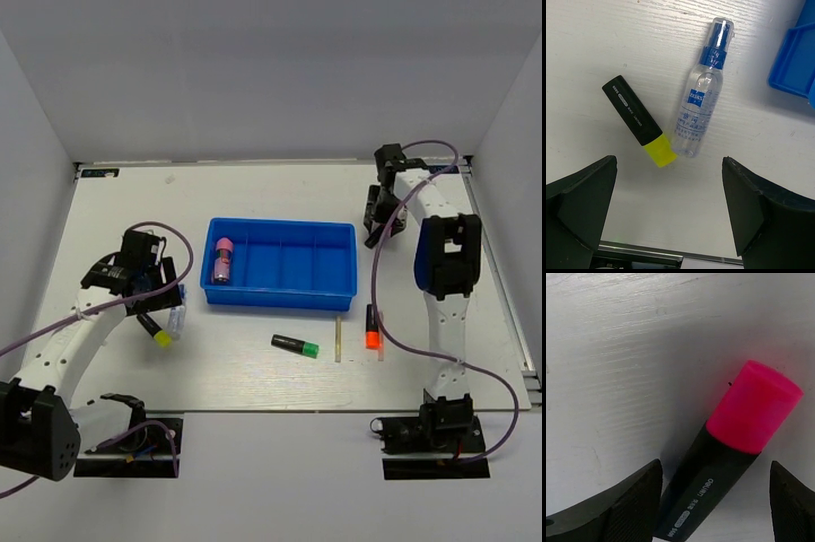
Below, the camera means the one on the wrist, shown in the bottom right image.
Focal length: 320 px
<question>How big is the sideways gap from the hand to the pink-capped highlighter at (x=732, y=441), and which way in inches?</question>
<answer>0.3 in to the right</answer>
